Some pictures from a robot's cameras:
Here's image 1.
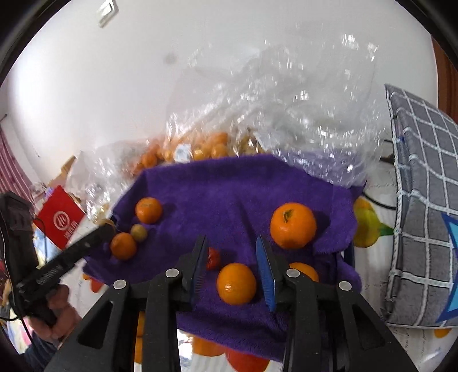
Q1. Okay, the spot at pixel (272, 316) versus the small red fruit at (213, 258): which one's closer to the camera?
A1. the spot at pixel (272, 316)

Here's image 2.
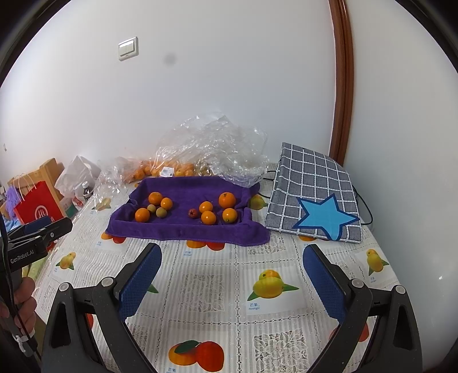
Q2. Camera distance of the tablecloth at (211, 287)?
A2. 0.279 metres

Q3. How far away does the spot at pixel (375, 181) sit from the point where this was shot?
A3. 0.417 metres

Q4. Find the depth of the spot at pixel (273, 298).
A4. 0.253 metres

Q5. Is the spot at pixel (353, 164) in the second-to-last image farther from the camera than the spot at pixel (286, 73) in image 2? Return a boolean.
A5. false

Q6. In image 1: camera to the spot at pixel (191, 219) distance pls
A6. 0.227 metres

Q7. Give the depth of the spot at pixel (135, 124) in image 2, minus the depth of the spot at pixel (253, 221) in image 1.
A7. 0.403 metres

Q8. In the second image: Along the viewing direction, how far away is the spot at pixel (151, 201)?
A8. 0.451 metres

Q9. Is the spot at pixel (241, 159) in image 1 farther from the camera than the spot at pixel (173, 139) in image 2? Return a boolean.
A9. false

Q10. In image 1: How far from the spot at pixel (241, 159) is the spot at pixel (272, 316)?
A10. 0.189 metres

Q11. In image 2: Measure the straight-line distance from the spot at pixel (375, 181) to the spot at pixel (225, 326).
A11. 0.559 metres

